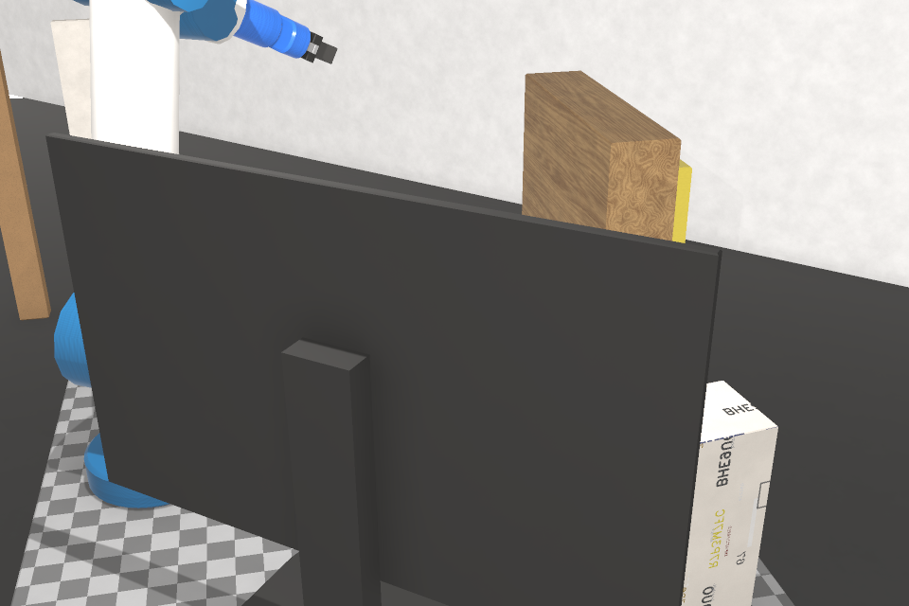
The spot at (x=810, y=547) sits 194.4 centimeters from the camera.
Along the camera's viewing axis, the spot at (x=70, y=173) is 76.5 centimeters out.
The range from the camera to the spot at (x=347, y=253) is 66.9 centimeters.
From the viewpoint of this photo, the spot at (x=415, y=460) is 71.2 centimeters away.
